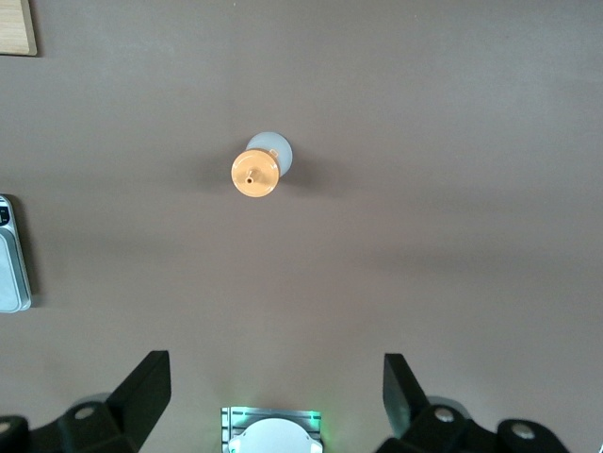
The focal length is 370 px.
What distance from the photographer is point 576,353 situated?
2.176 feet

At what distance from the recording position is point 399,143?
54.8 centimetres

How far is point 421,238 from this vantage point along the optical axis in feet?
1.954

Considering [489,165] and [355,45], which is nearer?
[355,45]

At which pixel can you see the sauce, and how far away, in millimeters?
(255, 172), 401 millimeters

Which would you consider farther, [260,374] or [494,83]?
[260,374]

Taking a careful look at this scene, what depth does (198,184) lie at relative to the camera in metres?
0.570

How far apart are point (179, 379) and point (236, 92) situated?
52.9 cm

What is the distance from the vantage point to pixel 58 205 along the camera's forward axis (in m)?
0.582

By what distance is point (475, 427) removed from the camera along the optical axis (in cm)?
10.6

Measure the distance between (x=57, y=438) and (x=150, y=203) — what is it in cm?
52.4

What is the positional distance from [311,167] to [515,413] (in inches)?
24.77

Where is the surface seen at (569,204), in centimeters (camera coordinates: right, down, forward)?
(42.3, -3.8, 57.5)

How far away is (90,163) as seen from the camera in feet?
1.838

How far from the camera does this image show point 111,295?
634 millimetres

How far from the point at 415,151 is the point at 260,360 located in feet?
1.499

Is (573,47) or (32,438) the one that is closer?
(32,438)

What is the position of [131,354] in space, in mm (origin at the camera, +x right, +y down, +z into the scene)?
(-320, 234, 671)
